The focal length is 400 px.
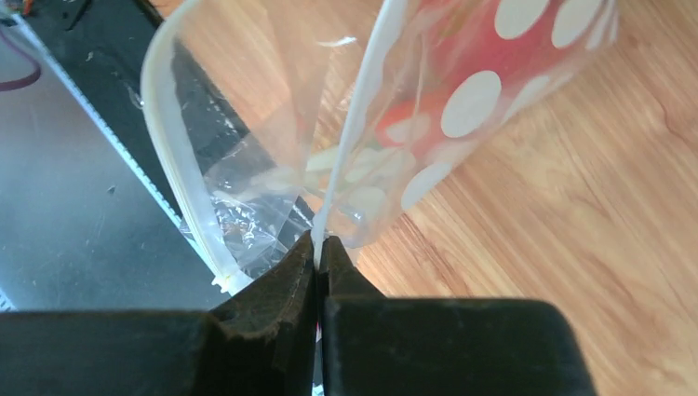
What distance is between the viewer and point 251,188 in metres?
0.366

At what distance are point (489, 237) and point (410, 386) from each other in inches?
12.09

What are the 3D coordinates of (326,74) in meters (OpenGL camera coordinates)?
(-0.019, 0.101, -0.323)

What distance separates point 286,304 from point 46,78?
1.583 feet

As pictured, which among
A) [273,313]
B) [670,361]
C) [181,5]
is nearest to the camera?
[273,313]

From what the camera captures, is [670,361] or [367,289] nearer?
[367,289]

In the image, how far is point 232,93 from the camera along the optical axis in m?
0.354

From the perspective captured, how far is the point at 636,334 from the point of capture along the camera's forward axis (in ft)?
0.998

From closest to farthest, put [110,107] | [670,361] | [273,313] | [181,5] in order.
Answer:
[273,313] < [670,361] < [181,5] < [110,107]

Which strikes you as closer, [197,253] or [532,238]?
[532,238]

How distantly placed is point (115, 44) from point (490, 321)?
44.7 cm

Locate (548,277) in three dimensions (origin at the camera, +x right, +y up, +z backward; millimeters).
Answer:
(154, -61, -312)

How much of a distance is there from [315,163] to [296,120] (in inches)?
1.58

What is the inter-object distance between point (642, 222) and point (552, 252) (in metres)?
0.061

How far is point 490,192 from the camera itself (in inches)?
12.15

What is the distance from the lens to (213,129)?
368 millimetres

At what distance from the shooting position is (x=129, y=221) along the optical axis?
16.98 inches

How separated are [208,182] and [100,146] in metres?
0.145

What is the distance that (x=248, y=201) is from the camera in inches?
14.50

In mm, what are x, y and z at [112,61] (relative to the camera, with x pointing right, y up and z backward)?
(-234, 134, -382)

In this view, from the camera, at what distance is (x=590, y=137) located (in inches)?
10.94

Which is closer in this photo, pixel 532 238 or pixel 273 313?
pixel 273 313

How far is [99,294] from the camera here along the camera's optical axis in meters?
0.479
